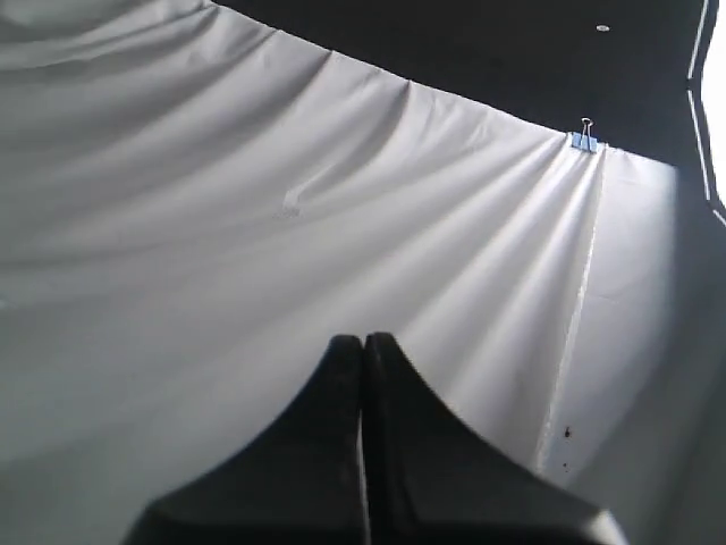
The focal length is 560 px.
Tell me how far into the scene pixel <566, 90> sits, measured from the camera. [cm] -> Pixel <566, 90> has a depth from the camera of 135.6 cm.
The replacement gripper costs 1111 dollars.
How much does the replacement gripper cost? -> 1111 dollars
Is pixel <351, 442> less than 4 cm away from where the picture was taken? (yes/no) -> no
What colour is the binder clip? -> Light blue
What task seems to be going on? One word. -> Unclear
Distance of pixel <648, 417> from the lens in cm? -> From the lens, pixel <648, 417> is about 112.9 cm away.
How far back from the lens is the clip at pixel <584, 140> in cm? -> The estimated depth of the clip at pixel <584, 140> from the camera is 102.1 cm.
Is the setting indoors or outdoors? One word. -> Indoors
